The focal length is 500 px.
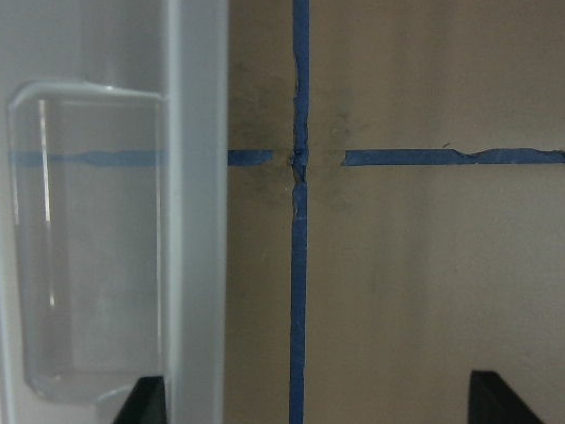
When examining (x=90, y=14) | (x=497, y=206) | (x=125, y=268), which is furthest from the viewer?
(x=497, y=206)

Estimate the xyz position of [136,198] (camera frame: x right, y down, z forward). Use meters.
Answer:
(-0.091, -0.008, 0.309)

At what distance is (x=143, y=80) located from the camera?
29.6cm

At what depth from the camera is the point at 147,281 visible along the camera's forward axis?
31.5 cm

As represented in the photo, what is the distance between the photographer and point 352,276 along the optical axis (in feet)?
1.102

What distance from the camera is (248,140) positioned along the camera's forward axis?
1.025 feet

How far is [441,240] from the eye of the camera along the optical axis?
1.103ft

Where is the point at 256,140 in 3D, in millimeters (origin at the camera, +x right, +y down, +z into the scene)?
(-17, -45, 313)

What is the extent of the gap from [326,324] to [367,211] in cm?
8.3

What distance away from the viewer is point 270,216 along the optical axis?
12.72 inches

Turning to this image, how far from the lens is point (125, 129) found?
0.301 m

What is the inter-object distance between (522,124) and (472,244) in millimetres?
86

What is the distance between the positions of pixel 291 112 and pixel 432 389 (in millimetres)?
221

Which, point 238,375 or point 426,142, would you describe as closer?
point 426,142

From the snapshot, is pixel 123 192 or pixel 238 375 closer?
pixel 123 192

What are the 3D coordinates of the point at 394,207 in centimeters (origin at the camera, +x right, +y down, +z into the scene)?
(7.4, -0.3, 32.9)

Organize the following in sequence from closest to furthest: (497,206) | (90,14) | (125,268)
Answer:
(90,14) → (125,268) → (497,206)

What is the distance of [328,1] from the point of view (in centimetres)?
30.0

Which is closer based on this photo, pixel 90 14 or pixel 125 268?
pixel 90 14

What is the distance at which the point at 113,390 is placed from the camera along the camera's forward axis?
0.323m

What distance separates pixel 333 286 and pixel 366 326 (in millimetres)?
38

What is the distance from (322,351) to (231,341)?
63mm

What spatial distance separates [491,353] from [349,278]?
0.395 feet
